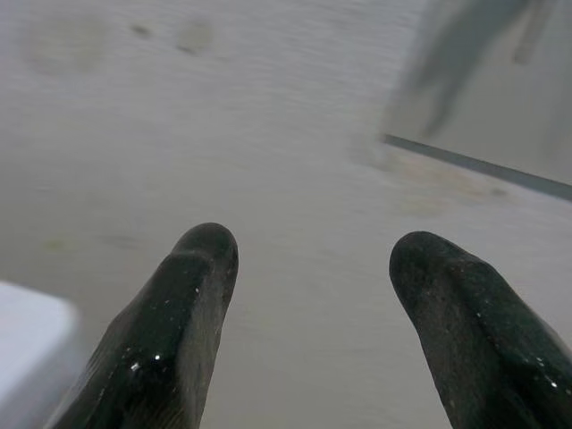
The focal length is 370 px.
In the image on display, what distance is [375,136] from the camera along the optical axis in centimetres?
24.7

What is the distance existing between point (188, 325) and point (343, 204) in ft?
0.730

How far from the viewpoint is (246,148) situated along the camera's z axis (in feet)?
0.882

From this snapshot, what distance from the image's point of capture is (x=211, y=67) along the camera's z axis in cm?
24.7

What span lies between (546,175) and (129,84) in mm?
294

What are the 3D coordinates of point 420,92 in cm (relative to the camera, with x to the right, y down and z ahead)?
(8.3, -7.6, 22.8)

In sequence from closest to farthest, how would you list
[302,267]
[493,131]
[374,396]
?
1. [493,131]
2. [302,267]
3. [374,396]

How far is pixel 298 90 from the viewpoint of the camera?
0.244 m

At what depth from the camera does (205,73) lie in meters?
0.250

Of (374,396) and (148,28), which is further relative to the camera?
(374,396)

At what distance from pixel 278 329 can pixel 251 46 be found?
9.62 inches

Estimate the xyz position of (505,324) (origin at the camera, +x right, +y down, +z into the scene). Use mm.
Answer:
(37, 19, 61)

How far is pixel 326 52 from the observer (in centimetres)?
23.0

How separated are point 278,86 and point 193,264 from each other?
0.196 meters

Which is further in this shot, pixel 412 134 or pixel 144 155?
pixel 144 155

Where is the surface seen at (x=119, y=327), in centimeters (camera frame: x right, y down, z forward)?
(-2.9, 1.9, 6.2)

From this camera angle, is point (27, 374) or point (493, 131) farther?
point (493, 131)

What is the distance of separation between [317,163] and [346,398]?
25.5cm

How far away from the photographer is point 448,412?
7.7 cm

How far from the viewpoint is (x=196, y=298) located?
0.066 m

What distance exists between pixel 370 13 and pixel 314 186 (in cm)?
11.8

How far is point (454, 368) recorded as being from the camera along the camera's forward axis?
0.239 ft

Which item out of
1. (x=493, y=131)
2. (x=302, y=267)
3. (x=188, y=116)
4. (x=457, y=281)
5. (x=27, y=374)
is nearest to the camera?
(x=457, y=281)
